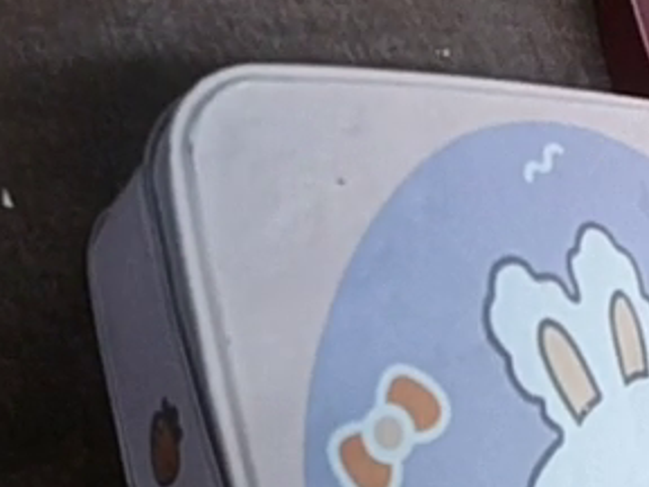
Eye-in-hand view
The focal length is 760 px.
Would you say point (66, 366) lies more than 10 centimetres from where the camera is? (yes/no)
yes
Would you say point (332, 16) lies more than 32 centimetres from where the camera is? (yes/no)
no
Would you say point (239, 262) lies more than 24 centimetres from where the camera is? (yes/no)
no
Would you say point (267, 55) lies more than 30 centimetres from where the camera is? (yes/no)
no
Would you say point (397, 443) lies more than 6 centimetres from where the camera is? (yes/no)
yes
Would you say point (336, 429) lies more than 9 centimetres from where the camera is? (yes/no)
yes
